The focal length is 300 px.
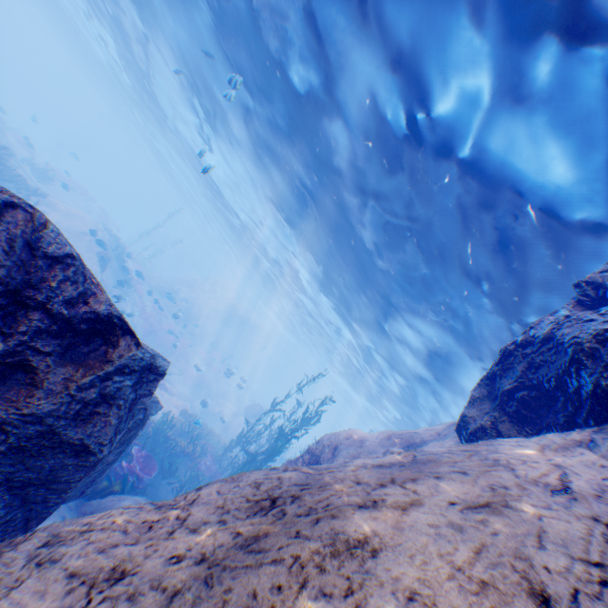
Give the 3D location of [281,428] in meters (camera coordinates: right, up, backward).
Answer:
(-1.03, -5.75, -14.00)

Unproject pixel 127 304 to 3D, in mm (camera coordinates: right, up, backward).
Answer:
(-13387, -36, -23094)

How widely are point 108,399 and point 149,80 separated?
2799 cm

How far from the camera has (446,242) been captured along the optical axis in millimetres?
9078

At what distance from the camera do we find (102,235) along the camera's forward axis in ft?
75.5

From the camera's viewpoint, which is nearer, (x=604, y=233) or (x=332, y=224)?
(x=604, y=233)

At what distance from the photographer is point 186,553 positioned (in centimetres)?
218

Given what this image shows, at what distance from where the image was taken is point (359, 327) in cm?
2062

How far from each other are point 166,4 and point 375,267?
14727 millimetres

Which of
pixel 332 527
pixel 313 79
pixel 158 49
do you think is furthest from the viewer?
pixel 158 49

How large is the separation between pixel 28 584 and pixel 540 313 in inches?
400

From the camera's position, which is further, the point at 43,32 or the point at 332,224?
the point at 43,32

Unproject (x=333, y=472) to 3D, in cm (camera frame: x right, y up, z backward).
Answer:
(29, -163, -295)

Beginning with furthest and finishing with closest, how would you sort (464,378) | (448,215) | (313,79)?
1. (464,378)
2. (313,79)
3. (448,215)

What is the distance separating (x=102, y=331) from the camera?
3.31m

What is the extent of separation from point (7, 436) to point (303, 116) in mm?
11408

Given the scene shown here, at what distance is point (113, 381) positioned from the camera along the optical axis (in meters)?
3.37

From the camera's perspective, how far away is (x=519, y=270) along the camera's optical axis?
7.66 m

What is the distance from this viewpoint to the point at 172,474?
11188mm

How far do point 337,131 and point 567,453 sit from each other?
9.89 metres

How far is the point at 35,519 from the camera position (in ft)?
11.1

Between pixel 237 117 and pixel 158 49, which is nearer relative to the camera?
pixel 237 117

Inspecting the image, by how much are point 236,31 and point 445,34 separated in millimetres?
8373
